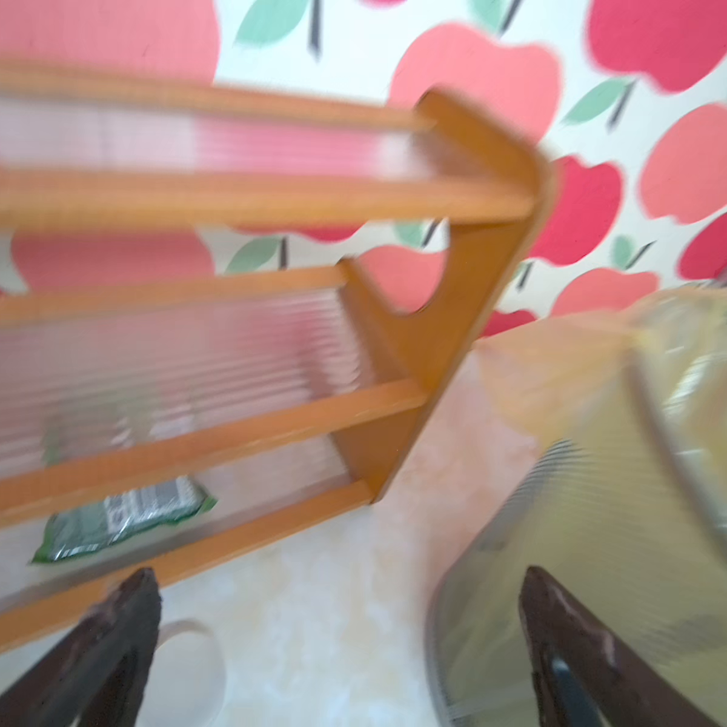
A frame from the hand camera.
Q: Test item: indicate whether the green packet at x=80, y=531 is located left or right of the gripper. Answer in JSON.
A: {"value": "left"}
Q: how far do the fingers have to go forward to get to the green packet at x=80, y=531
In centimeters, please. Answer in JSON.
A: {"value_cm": 14.2}
